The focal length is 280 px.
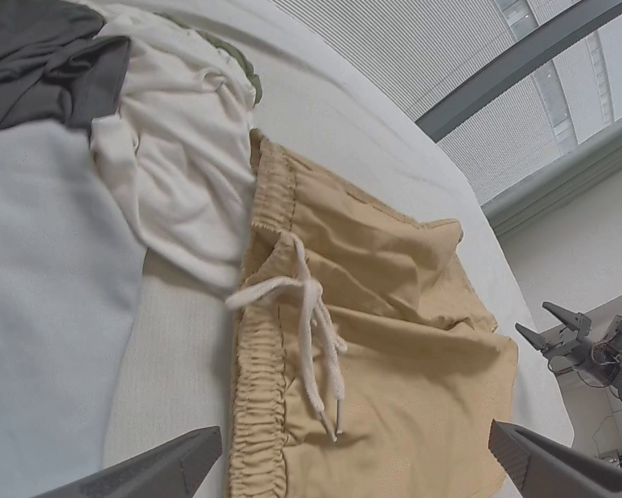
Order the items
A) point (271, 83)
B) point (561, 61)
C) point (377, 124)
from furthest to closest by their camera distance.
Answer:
point (561, 61), point (377, 124), point (271, 83)

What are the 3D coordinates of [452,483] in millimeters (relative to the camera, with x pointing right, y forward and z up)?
(135, 199, -230)

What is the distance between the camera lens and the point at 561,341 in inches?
13.82

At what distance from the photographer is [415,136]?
3.150 ft

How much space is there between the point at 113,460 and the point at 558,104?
194.4 centimetres

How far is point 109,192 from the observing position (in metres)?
0.136

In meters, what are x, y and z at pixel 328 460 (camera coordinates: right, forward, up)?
(0.008, 0.146, -0.130)

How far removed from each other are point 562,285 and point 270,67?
203.8 centimetres

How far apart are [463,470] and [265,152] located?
14.47 inches

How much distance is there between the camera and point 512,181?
5.036 ft

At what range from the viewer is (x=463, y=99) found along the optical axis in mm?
1202

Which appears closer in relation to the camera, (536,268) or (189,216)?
(189,216)

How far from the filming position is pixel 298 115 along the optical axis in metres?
0.392

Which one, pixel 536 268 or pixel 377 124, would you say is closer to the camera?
pixel 377 124

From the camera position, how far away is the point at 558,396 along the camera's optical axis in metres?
0.676

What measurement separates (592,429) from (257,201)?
2.863 m

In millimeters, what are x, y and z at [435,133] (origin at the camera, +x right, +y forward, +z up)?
(607, 1309, 597)

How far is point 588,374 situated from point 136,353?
61.4 centimetres

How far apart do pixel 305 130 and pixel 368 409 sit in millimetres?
343

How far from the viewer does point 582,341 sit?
320mm

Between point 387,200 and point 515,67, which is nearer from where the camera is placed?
point 387,200

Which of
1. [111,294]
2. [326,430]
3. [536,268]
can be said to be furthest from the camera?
[536,268]

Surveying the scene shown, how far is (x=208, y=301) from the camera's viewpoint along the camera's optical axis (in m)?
0.171
